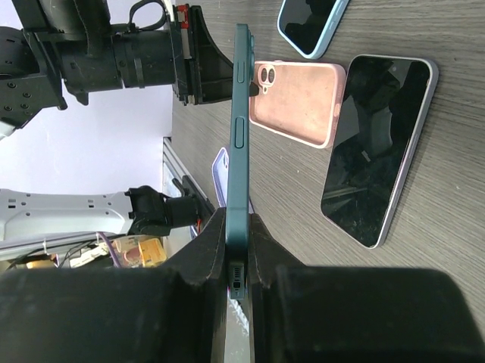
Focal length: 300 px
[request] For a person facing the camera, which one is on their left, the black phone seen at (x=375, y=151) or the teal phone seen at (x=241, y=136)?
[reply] The black phone.
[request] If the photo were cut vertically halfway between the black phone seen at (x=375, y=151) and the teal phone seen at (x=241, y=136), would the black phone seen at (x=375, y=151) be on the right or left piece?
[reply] Right.
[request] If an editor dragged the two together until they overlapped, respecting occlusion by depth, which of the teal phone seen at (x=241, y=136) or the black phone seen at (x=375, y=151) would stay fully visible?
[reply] The teal phone.
